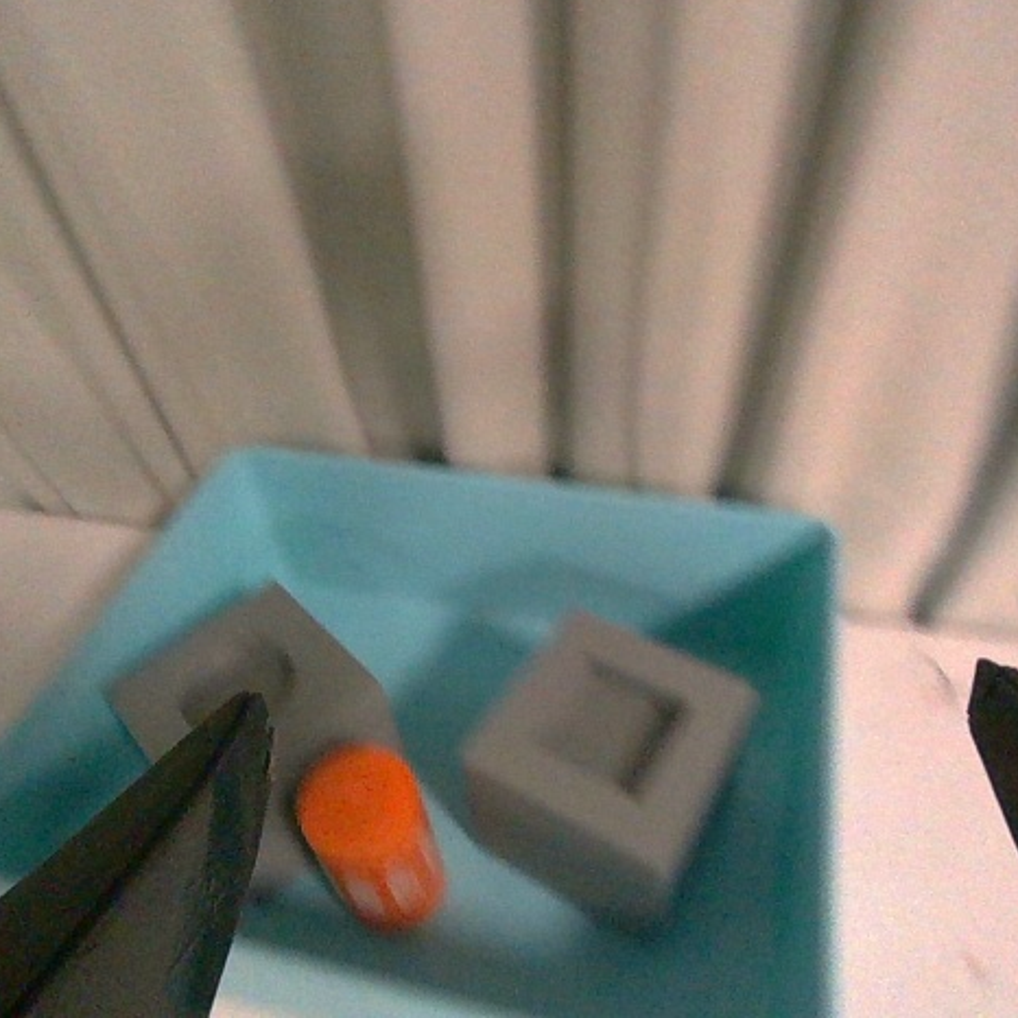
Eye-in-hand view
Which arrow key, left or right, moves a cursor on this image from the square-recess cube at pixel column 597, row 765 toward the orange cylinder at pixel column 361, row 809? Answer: left
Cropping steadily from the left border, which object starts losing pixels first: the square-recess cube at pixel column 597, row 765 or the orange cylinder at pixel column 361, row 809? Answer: the orange cylinder
